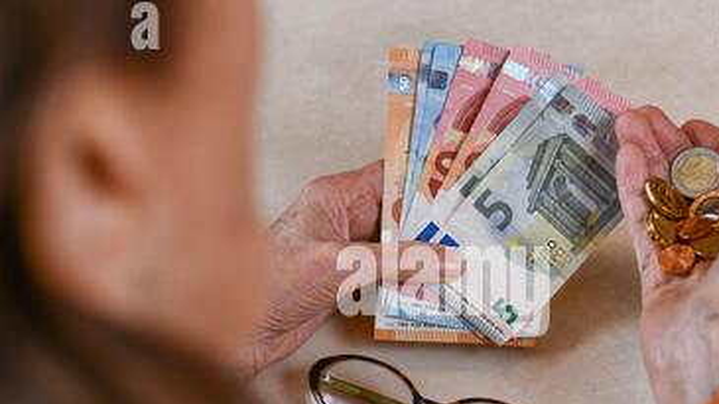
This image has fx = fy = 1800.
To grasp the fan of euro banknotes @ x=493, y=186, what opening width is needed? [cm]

10.7 cm

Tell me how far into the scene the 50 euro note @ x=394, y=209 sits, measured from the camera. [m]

0.817 m

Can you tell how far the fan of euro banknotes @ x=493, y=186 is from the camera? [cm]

81.5 cm

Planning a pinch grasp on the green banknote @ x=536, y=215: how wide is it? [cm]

6.0 cm

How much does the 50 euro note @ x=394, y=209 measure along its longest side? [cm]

13.4 cm

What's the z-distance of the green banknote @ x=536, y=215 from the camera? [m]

0.811 m

